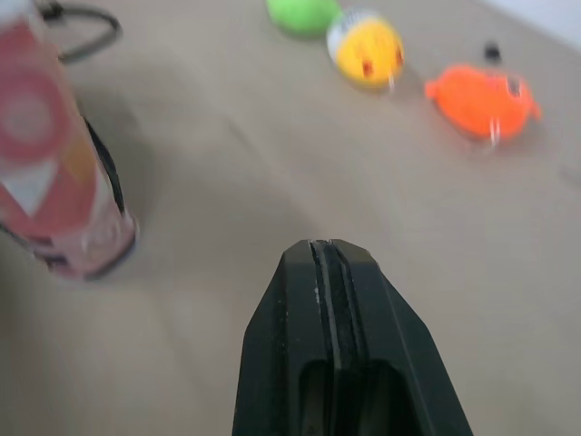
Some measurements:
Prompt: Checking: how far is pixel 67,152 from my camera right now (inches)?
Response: 6.4

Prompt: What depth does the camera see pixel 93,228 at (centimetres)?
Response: 20.1

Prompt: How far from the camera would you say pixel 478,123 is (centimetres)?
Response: 32.4

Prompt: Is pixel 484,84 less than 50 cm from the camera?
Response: yes

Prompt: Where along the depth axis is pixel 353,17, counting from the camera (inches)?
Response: 13.8

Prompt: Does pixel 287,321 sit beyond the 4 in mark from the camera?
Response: no

